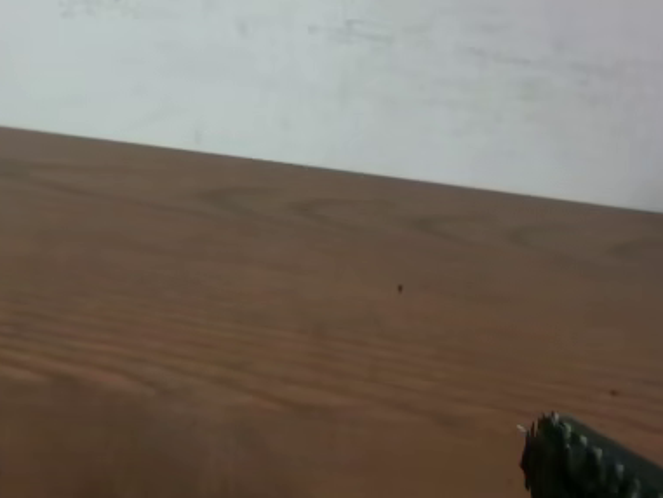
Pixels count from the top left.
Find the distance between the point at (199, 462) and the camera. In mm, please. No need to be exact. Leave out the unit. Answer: 271
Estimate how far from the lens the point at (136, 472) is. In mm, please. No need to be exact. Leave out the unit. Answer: 258
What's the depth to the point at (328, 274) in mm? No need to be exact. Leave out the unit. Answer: 438
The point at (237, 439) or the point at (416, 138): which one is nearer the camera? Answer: point at (237, 439)
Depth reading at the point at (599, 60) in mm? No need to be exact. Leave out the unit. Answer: 588
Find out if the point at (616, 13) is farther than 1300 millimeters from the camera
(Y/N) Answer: N
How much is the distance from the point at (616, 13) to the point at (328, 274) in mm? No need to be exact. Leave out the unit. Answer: 384
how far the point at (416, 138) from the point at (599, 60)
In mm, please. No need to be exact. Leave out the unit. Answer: 186
